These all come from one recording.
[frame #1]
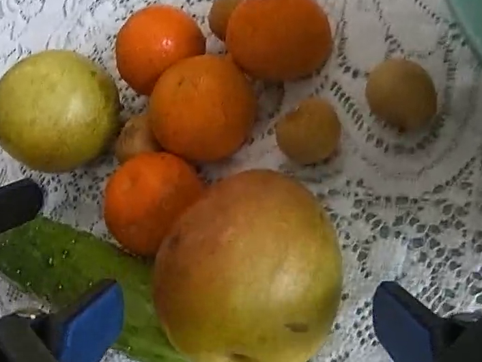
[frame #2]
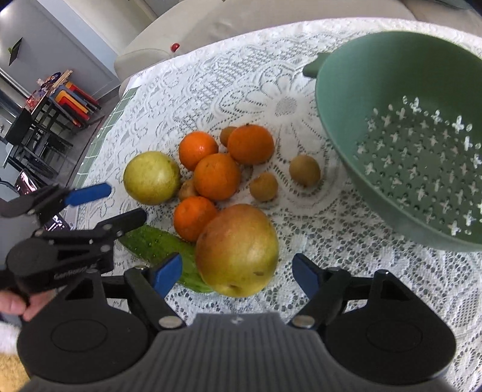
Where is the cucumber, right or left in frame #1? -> left
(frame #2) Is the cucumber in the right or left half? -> left
